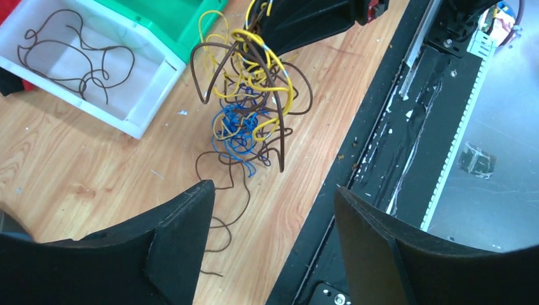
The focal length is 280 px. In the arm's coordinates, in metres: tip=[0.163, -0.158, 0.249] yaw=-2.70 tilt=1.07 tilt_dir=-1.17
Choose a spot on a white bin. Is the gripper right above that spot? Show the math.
White bin: at (54, 60)
Where the gripper would land: (262, 202)
Gap right in the picture ≈ -0.298 m
Gap up in the picture ≈ 0.187 m
Picture right, in the arm's axes = (cos(yaw), sin(yaw)) = (cos(-2.70), sin(-2.70)) = (-0.904, -0.427)
Picture up, in the arm's axes = (-sin(yaw), cos(yaw)) = (0.427, -0.904)
Move = gap right × picture right + gap up × picture up = -0.298 × (-0.904, -0.427) + 0.187 × (0.427, -0.904) = (0.349, -0.042) m
Goal = tip + move = (0.163, -0.158) + (0.349, -0.042) = (0.512, -0.200) m
Length of the move = √(0.349² + (-0.042)²) = 0.352 m
Lined up (within 0.02 m)? 0.352 ≥ 0.02, so no
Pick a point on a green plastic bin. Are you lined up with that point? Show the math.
Green plastic bin: at (169, 17)
Where the gripper would land: (262, 202)
Gap right in the picture ≈ -0.150 m
Gap up in the picture ≈ 0.271 m
Picture right, in the arm's axes = (cos(yaw), sin(yaw)) = (cos(-2.70), sin(-2.70)) = (-0.904, -0.427)
Picture up, in the arm's axes = (-sin(yaw), cos(yaw)) = (0.427, -0.904)
Move = gap right × picture right + gap up × picture up = -0.150 × (-0.904, -0.427) + 0.271 × (0.427, -0.904) = (0.251, -0.181) m
Goal = tip + move = (0.163, -0.158) + (0.251, -0.181) = (0.414, -0.339) m
Length of the move = √(0.251² + (-0.181)²) = 0.309 m
Lined up (within 0.02 m)? 0.309 ≥ 0.02, so no
